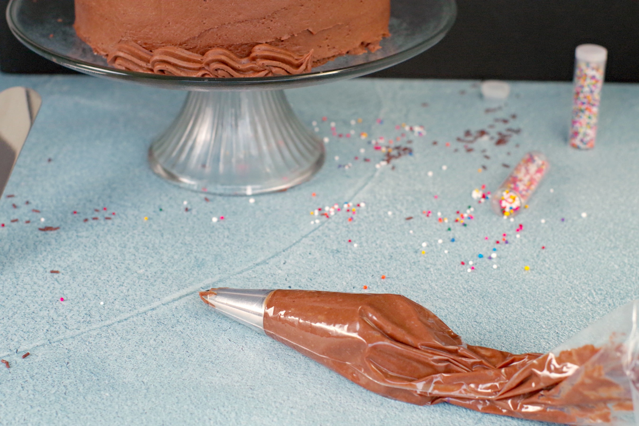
Query: Estimate the camera's range to the cake stand pedestal base. Round it.
Result: 64 cm.
Query: Depth to the metal piping tip, please. Round it.
Result: 52 cm.
Query: How wide is the plastic sprinkle vial near (x=586, y=94), so I know how far to open the claw? Round it.
Result: 2 cm.
